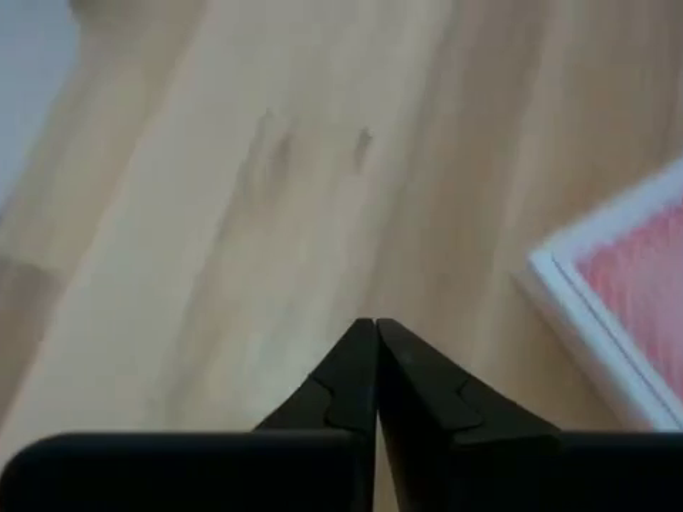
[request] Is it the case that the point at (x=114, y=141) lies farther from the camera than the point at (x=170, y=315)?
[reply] yes
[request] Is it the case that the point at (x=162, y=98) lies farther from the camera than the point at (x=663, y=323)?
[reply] yes
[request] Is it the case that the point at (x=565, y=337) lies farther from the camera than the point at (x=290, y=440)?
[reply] yes
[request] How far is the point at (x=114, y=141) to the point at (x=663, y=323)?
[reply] 188 millimeters
